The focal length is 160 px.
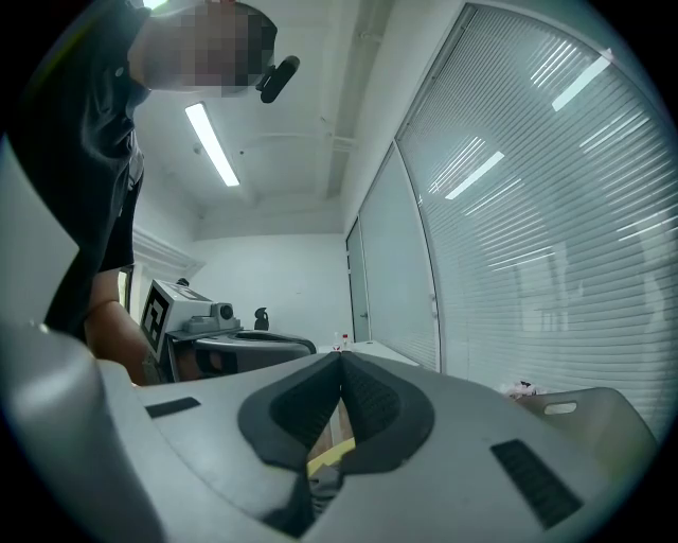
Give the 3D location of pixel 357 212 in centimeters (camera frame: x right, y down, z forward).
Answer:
(23.3, -80.5, 207.9)

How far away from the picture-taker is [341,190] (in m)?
2.963

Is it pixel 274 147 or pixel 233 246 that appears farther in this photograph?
pixel 233 246

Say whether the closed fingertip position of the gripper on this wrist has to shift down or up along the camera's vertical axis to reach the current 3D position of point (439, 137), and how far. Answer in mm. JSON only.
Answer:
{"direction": "up", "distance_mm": 775}

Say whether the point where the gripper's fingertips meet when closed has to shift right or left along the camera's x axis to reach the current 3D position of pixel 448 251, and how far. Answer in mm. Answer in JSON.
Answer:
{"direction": "right", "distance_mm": 544}

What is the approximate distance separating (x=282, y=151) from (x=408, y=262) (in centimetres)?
248.9

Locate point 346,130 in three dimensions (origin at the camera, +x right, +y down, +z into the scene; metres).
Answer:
(0.097, -2.055, 1.885)

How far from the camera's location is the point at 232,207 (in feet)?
9.354

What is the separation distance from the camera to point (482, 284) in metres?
0.523

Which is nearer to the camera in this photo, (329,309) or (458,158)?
(458,158)

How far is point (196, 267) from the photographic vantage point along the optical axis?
249.7 centimetres

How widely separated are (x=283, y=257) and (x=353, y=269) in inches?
50.37

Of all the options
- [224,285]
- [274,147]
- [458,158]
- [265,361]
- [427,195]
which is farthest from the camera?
[224,285]

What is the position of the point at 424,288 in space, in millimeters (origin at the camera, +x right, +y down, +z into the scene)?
(498, 100, 884)

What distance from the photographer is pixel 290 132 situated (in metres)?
1.780

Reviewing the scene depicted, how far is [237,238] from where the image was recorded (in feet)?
9.025

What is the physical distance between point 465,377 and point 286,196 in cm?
363.2

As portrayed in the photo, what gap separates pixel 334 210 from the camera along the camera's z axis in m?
3.084

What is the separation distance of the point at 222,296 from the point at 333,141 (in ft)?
10.218

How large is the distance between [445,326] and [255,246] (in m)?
3.037

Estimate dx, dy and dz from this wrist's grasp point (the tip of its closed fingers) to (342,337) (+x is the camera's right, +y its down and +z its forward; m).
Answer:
(0.023, 0.384, 0.915)

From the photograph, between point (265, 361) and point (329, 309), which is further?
point (329, 309)

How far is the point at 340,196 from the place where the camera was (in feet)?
10.193

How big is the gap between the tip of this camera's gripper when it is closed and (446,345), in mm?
884

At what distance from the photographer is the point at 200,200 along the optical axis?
2.538 m

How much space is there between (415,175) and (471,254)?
2.065 feet

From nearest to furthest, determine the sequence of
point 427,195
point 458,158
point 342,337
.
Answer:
point 458,158, point 427,195, point 342,337
